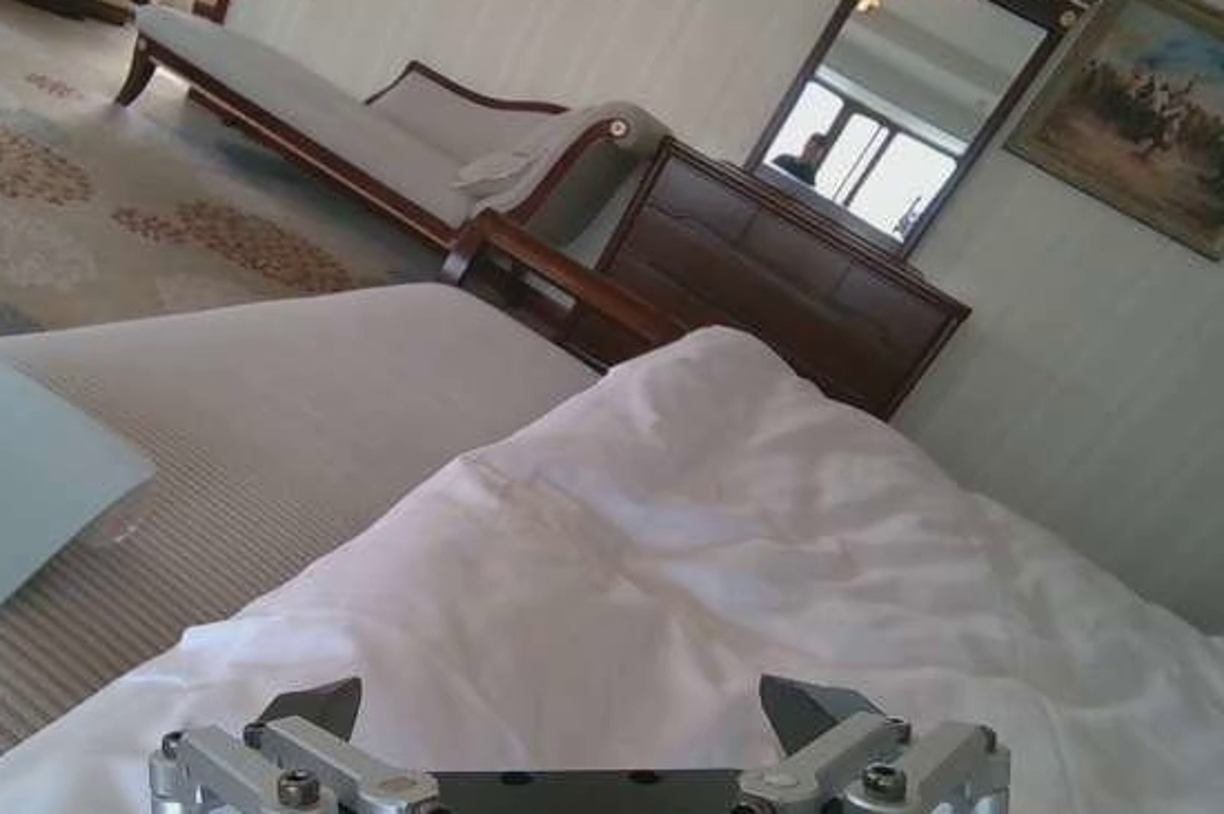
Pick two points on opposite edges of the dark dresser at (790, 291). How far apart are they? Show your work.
Actual span ≈ 112.7 cm
Endpoints: (632, 203), (926, 366)
Apparent span = √((926 - 632)² + (366 - 203)²) = 336 px
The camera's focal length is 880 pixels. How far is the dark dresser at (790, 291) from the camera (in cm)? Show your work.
Distance from the camera = focal length · actual span / apparent span = 880 · 112.7 / 336 = 295.2 cm
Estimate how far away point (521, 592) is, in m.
0.432
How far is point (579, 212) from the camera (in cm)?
321.0
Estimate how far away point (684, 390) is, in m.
0.983
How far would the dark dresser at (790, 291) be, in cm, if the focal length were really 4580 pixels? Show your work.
Distance from the camera = focal length · actual span / apparent span = 4580 · 112.7 / 336 = 1536.2 cm
